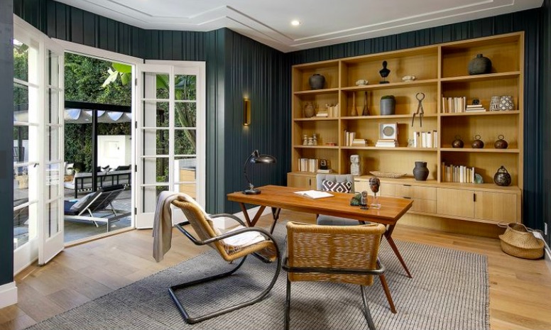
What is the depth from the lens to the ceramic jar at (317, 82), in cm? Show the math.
Opposite edges: (308, 81), (325, 81)
Actual span across the line of sight ≈ 29.4 cm
Span in pixels = 325 - 308 = 17 px
Focal length ≈ 320 px
Depth = focal length × actual span / span in pixels = 320 × 29.4 / 17 = 553.4 cm
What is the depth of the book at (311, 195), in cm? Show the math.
Opposite edges: (296, 194), (332, 194)
Actual span across the line of sight ≈ 36.6 cm
Span in pixels = 332 - 296 = 36 px
Depth = focal length × actual span / span in pixels = 320 × 36.6 / 36 = 325.3 cm
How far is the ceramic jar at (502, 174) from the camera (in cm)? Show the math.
Opposite edges: (502, 165), (502, 186)
Actual span across the line of sight ≈ 26.6 cm
Span in pixels = 186 - 165 = 21 px
Depth = focal length × actual span / span in pixels = 320 × 26.6 / 21 = 405.3 cm
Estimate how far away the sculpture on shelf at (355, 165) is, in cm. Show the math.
Opposite edges: (354, 154), (355, 175)
Actual span across the line of sight ≈ 34.3 cm
Span in pixels = √((355 - 354)² + (175 - 154)²) = 21 px
Depth = focal length × actual span / span in pixels = 320 × 34.3 / 21 = 522.7 cm
